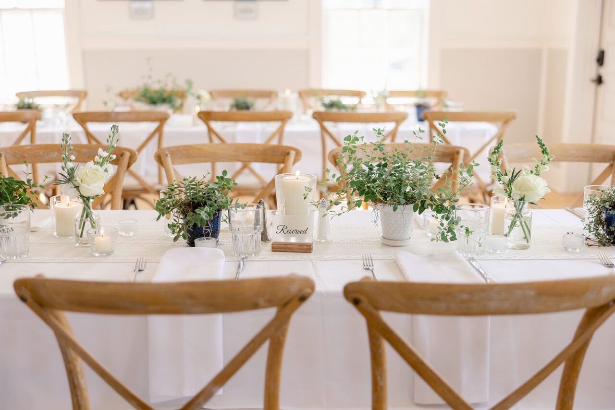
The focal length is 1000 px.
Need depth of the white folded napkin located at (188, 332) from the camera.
about 2.2m
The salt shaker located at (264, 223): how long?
about 0.1m
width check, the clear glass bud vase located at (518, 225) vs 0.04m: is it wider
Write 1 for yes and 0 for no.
1
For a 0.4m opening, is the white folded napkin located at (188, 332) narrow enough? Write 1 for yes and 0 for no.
1
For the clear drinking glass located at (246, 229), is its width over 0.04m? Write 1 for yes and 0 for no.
1
